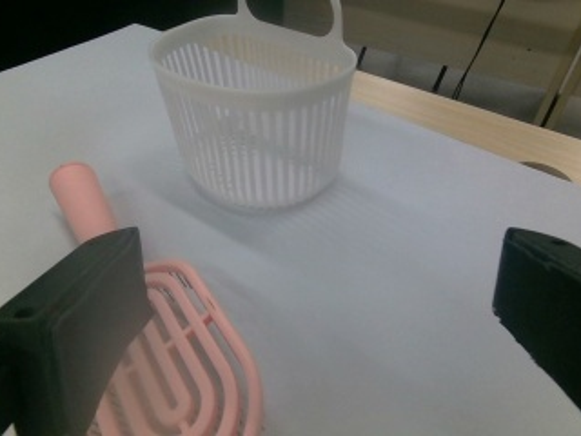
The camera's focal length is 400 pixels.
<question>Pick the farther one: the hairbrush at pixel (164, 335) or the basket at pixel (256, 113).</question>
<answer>basket</answer>
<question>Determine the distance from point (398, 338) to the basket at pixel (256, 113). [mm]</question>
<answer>142</answer>
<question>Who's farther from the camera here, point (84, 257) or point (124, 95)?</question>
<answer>point (124, 95)</answer>
